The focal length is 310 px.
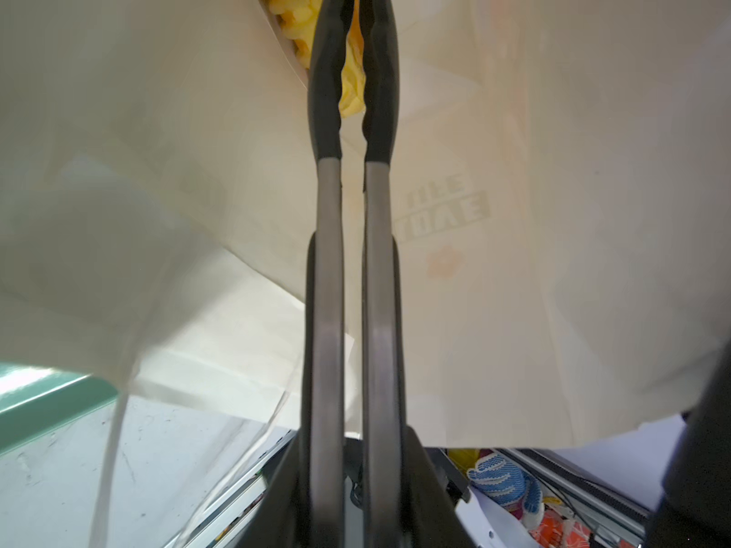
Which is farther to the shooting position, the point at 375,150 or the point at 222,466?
the point at 222,466

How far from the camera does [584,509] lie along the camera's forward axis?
1.759 ft

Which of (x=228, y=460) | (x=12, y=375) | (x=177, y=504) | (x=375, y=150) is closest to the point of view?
(x=375, y=150)

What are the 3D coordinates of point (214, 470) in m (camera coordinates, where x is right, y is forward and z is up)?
(-0.132, 0.267, -0.160)

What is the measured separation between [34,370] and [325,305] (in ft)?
0.62

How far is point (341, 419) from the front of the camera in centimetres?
7.1

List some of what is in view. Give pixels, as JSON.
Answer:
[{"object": "yellow bread", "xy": [352, 88]}]

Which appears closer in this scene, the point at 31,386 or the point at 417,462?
the point at 417,462

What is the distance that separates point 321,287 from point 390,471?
1.62 inches

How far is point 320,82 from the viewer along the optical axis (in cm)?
8.9

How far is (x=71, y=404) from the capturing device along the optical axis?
0.555 ft

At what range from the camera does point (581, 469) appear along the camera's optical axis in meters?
0.55

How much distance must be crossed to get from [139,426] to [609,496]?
67.9cm

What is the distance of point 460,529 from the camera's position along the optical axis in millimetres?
62

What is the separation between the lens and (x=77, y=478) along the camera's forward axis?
0.19 meters

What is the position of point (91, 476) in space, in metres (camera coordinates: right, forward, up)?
(-0.177, 0.196, -0.123)

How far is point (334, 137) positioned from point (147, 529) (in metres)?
0.31

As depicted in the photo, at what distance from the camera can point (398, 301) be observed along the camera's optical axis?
3.13 inches
